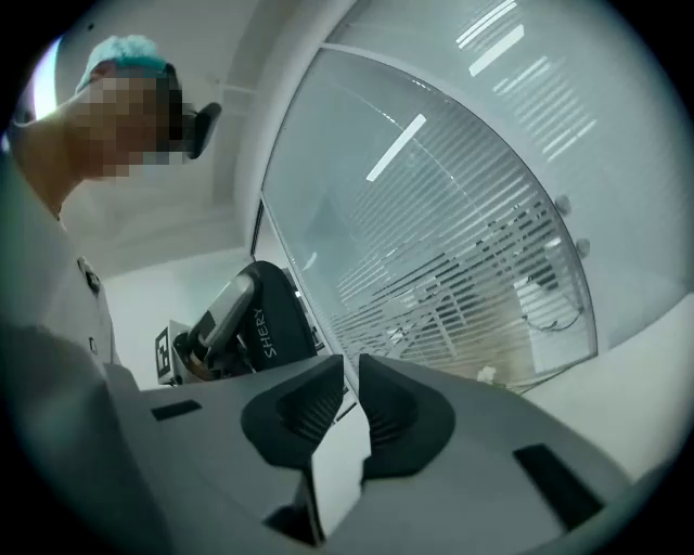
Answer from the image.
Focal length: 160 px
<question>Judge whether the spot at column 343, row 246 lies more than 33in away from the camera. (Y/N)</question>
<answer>N</answer>
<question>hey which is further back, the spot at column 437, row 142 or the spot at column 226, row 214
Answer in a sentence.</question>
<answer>The spot at column 226, row 214 is further.</answer>
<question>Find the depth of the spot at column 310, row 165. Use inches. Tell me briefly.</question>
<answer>About 26.9in.</answer>
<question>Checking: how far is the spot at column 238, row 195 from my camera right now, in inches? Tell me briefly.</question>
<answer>67.8in.</answer>
